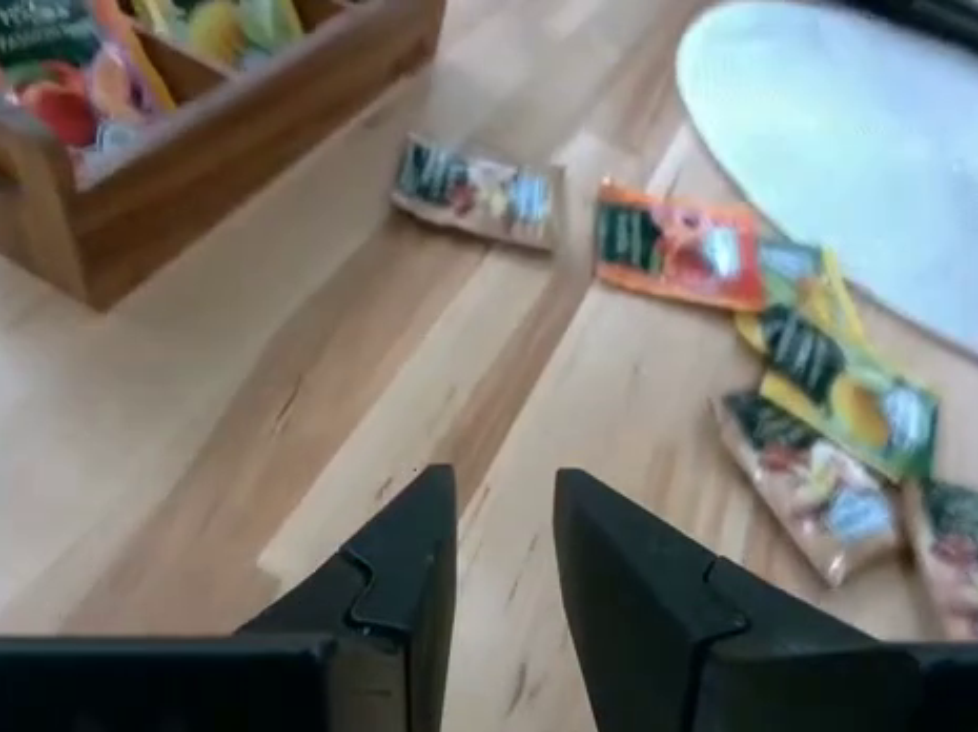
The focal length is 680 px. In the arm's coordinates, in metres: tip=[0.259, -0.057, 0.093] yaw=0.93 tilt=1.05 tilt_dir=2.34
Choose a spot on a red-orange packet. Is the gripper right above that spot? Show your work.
Red-orange packet: at (676, 245)
Where the gripper would land: (398, 673)
Error right in the picture ~ 0.113 m
Error up in the picture ~ 0.188 m
Picture right, in the arm's axes = (cos(yaw), sin(yaw)) = (cos(0.93), sin(0.93)) = (0.598, 0.802)
Picture up, in the arm's axes = (-sin(yaw), cos(yaw)) = (-0.802, 0.598)
Move = error right * picture right + error up * picture up = 0.113 * (0.598, 0.802) + 0.188 * (-0.802, 0.598) = (-0.083, 0.203) m
Goal = tip + move = (0.259, -0.057) + (-0.083, 0.203) = (0.176, 0.146) m
Length of the move = sqrt((-0.083)**2 + 0.203**2) = 0.219 m
Lined up (within 0.02 m)? 0.219 >= 0.02, so no
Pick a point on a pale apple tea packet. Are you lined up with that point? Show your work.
Pale apple tea packet: at (825, 497)
Where the gripper would land: (398, 673)
Error right in the picture ~ 0.147 m
Error up in the picture ~ 0.066 m
Picture right, in the arm's axes = (cos(yaw), sin(yaw)) = (cos(0.93), sin(0.93)) = (0.598, 0.802)
Picture up, in the arm's axes = (-sin(yaw), cos(yaw)) = (-0.802, 0.598)
Move = error right * picture right + error up * picture up = 0.147 * (0.598, 0.802) + 0.066 * (-0.802, 0.598) = (0.035, 0.157) m
Goal = tip + move = (0.259, -0.057) + (0.035, 0.157) = (0.294, 0.100) m
Length of the move = sqrt(0.035**2 + 0.157**2) = 0.161 m
Lined up (within 0.02 m)? 0.161 >= 0.02, so no
